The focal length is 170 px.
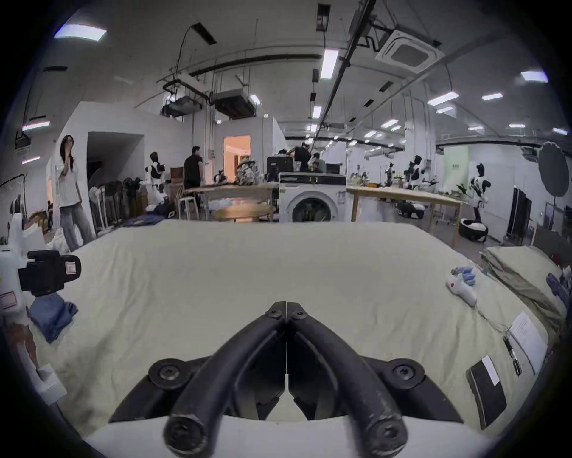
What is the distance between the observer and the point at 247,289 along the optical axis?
412 millimetres

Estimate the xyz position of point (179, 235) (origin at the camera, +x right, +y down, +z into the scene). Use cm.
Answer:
(-53.8, 3.2, 74.5)

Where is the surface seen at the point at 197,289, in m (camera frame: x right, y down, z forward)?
(-0.235, 0.160, 0.391)

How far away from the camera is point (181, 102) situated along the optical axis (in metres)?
3.644

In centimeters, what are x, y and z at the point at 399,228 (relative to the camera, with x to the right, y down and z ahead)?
(67.7, -0.1, 86.5)

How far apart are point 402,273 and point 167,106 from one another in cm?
675.0

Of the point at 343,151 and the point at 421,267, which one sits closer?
the point at 421,267

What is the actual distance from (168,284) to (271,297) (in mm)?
300

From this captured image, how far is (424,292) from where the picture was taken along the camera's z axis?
34.5 centimetres

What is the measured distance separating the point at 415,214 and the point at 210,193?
4245 mm

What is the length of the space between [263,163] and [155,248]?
596.6 cm

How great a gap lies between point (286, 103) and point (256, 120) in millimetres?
3141

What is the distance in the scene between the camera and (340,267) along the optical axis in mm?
509

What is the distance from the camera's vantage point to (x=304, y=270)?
502 mm

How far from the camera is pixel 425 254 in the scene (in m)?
0.550

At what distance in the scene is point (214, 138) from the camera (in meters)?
5.678

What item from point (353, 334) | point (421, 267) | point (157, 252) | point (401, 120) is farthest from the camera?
point (401, 120)

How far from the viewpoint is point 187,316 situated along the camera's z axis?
302mm

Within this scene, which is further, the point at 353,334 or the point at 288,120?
the point at 288,120

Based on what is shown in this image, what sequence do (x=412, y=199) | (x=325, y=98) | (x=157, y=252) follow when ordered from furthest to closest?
(x=325, y=98) → (x=412, y=199) → (x=157, y=252)

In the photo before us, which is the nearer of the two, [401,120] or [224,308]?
[224,308]

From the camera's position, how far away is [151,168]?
8.918 ft

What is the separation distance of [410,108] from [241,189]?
7.122 m
